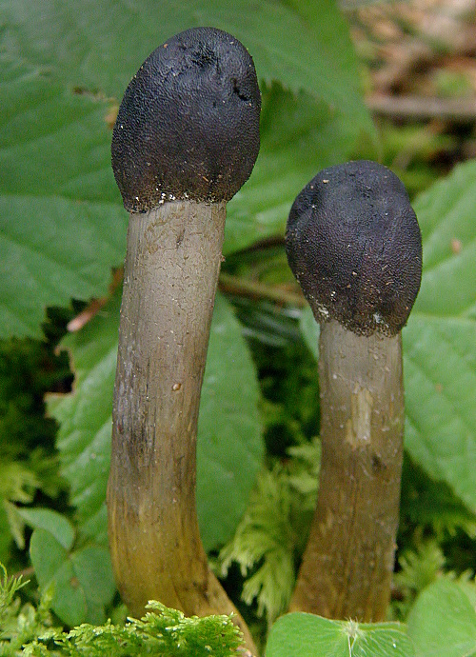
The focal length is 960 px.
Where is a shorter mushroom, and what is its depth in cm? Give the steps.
Position in the image: (354, 378)
Edge pixels: (354, 618), (362, 161)
Span in pixels = sqrt((362 - 354)^2 + (618 - 161)^2) = 457 px
True span: about 6.5 cm
Distance = focal length * true span / span in pixels = 960 * 6.5 / 457 = 13.7 cm
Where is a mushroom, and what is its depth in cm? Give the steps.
Position in the image: (174, 304)
Edge pixels: (141, 613), (198, 28)
Span in pixels = sqrt((198 - 141)^2 + (613 - 28)^2) = 588 px
True span: about 7.8 cm
Distance = focal length * true span / span in pixels = 960 * 7.8 / 588 = 12.7 cm
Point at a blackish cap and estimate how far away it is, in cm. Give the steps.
Position in the image: (188, 123)
Edge pixels: (144, 210), (228, 35)
Span in pixels = sqrt((228 - 144)^2 + (210 - 35)^2) = 194 px
True span: about 2.5 cm
Distance = focal length * true span / span in pixels = 960 * 2.5 / 194 = 12.4 cm
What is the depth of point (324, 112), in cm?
19.7
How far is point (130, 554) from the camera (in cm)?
13.6
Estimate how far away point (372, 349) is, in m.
0.14
